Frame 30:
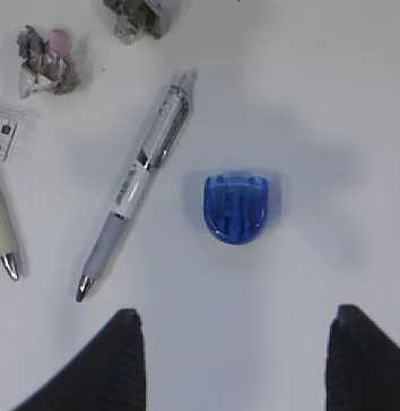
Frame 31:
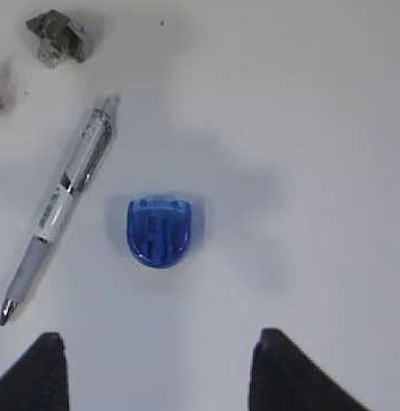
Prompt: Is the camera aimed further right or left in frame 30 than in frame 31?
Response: Left

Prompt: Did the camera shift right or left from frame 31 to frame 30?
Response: Left

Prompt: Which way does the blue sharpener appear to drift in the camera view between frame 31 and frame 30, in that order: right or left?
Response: Right

